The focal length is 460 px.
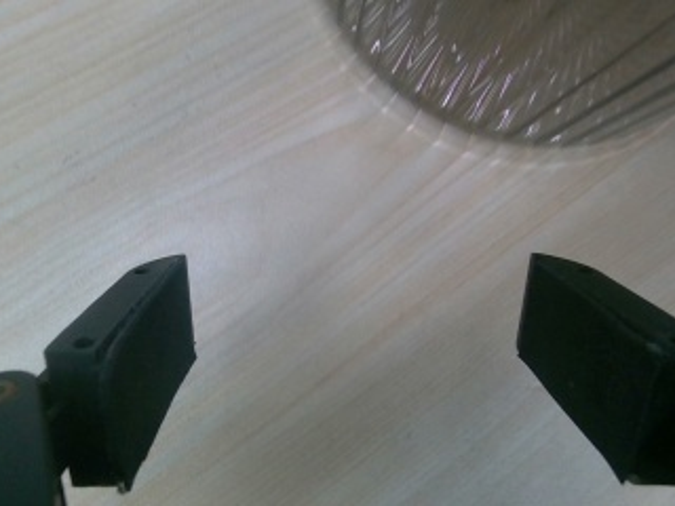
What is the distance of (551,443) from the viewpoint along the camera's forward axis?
0.157 m

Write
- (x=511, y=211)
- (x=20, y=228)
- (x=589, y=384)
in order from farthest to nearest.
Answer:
(x=511, y=211) → (x=20, y=228) → (x=589, y=384)

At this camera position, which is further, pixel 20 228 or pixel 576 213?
pixel 576 213

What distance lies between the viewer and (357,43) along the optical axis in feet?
0.567

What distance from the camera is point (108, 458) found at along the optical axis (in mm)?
59

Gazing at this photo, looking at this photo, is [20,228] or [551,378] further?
[20,228]

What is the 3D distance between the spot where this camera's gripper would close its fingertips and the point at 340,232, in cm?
4.8

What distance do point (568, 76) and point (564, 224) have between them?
0.059 m

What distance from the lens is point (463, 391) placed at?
15.6 cm

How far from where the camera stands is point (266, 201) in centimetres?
15.8

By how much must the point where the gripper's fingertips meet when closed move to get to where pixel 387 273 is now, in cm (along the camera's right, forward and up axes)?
(1.4, 4.5, 0.1)

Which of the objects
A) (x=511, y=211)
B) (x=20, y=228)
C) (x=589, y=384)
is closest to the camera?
(x=589, y=384)

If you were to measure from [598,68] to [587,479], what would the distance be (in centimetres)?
15.3

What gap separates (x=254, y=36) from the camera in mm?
168

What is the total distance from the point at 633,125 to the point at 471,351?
111mm

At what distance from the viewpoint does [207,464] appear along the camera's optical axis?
0.141 metres

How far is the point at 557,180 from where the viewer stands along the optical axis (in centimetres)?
17.4

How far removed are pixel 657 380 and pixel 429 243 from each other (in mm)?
102

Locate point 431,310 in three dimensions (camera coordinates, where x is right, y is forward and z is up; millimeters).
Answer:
(32, 159, -20)

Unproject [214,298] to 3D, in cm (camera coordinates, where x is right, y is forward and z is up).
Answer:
(-4.1, 15.0, -1.5)

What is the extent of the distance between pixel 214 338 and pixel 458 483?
9.3cm

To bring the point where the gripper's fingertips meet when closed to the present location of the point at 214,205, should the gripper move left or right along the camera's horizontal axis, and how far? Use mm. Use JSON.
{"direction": "left", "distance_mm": 46}

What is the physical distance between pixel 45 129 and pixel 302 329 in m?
0.112

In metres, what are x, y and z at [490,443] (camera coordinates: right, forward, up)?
(0.051, 0.154, -0.063)

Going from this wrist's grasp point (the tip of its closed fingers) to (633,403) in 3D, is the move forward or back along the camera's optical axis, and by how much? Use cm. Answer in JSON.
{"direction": "back", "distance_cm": 4.6}

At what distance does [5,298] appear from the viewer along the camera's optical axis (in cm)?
14.0
